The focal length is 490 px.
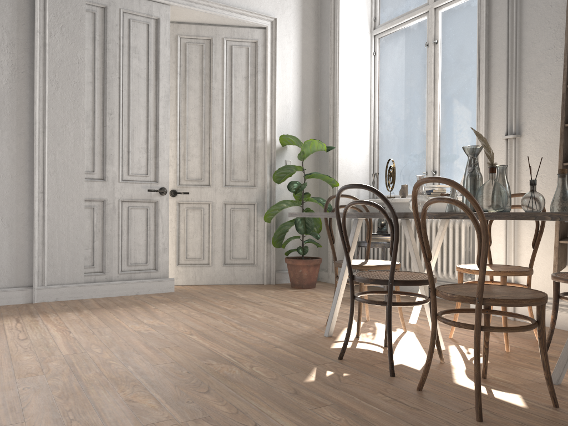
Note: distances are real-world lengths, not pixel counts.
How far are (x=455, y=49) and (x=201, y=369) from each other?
390cm

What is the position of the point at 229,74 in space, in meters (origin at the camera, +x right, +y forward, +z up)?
(-0.59, 5.36, 1.56)

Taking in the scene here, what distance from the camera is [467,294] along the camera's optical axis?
77.7 inches

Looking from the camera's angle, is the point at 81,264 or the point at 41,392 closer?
the point at 41,392

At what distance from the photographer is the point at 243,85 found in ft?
17.6

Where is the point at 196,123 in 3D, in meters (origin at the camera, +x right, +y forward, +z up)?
(-0.94, 5.31, 1.01)

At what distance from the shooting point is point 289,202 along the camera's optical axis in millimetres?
5181

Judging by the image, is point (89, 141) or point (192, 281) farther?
point (192, 281)

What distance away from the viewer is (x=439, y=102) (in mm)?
4899

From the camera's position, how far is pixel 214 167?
17.4 ft

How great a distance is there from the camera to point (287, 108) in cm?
554

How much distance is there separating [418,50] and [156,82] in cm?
270

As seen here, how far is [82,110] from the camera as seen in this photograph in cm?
439

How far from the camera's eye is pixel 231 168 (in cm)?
535

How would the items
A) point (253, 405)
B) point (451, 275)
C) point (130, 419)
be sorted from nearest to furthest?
point (130, 419) < point (253, 405) < point (451, 275)

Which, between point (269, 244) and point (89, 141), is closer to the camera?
point (89, 141)

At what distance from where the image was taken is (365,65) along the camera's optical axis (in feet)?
18.5

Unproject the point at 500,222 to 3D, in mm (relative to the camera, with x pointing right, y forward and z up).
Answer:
(1651, 3758, -38)

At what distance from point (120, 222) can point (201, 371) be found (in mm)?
2577

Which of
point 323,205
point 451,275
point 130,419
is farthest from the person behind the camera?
point 323,205

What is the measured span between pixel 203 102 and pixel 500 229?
324cm

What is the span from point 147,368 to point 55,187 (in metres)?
2.49

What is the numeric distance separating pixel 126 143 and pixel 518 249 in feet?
11.5
